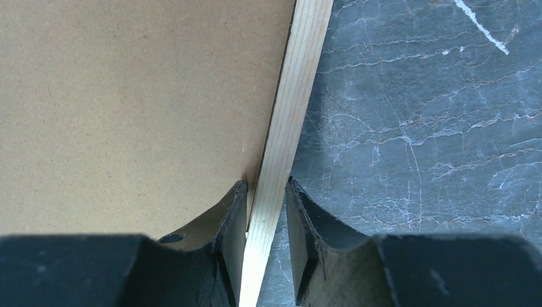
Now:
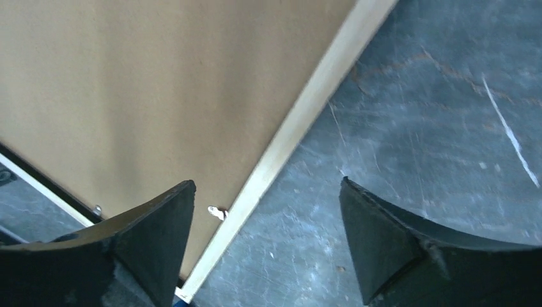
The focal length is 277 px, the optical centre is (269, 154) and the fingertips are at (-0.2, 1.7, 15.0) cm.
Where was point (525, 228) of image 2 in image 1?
[513, 110]
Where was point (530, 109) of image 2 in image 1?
out of view
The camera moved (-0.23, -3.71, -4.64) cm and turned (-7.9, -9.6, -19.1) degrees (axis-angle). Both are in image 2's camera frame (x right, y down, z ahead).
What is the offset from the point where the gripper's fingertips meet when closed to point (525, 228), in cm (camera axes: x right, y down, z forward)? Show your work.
In image 1: (513, 110)
Lens distortion: small
With the camera's turn undone = (513, 110) rotated by (7.9, 9.6, 19.1) degrees = (623, 168)
Disparity in x = 623 - 525 = 98 px
Pixels from centre = 623 - 269 = 354 px
Depth = (focal length × move right - pixels from centre × move ahead) / disparity = (277 × (-0.23) - 354 × (-4.64)) / 98 = (-63.71 - (-1642.56)) / 98 = 1578.85 / 98 = 16.1 cm
Right of the camera = (x - centre x) × depth / focal length = (525 - 269) × 16.1 / 277 = 14.9 cm
Down from the camera = (y - centre y) × depth / focal length = (228 - 154) × 16.1 / 277 = 4.3 cm
From the fingertips = (right, down, depth) - fingertips = (14.9, 4.3, 16.1) - (-0.2, 1.7, 15.0) = (15.1, 2.6, 1.1) cm
Between the fingers? no
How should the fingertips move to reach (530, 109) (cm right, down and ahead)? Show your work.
In image 1: out of view, so can't triangulate
Depth by eye ≈ 13.6 cm
Right of the camera = (x - centre x) × depth / focal length = (530 - 269) × 13.6 / 277 = 12.8 cm
Down from the camera = (y - centre y) × depth / focal length = (109 - 154) × 13.6 / 277 = -2.2 cm
From the fingertips = (right, down, depth) - fingertips = (12.8, -2.2, 13.6) - (-0.2, 1.7, 15.0) = (13.0, -3.9, -1.4) cm
Between the fingers? no
